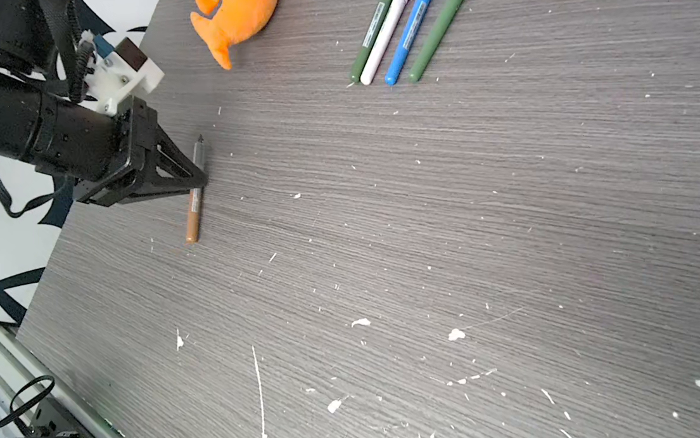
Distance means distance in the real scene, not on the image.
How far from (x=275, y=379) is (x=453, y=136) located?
0.23 m

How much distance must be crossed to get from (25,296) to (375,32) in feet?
2.08

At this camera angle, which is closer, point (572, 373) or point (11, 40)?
point (572, 373)

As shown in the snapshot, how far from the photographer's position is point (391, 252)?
1.079ft

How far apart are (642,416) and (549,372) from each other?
1.94 inches

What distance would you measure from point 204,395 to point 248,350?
0.06 meters

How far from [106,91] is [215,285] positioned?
186mm

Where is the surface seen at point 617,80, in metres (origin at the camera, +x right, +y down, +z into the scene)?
(0.180, -0.086, 0.280)

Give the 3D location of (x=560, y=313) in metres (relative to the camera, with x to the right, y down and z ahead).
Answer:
(0.129, 0.055, 0.251)

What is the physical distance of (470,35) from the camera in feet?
1.17

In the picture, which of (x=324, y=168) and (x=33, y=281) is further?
(x=33, y=281)

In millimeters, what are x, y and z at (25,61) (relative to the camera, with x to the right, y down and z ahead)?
(-228, -103, 320)

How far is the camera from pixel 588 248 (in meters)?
0.26

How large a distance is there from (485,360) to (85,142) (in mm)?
345

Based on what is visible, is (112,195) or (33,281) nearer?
(112,195)

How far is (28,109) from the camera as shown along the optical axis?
0.33 metres

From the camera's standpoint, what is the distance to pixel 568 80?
0.30 m

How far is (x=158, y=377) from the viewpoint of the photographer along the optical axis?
1.384 ft

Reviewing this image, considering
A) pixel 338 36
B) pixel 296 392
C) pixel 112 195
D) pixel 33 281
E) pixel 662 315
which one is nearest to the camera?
pixel 662 315

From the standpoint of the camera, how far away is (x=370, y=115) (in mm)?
387

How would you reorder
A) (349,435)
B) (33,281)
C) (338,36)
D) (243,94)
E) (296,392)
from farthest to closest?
(33,281) → (243,94) → (338,36) → (296,392) → (349,435)

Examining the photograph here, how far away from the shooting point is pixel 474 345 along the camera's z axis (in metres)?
0.27

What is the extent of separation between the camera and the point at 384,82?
391 mm
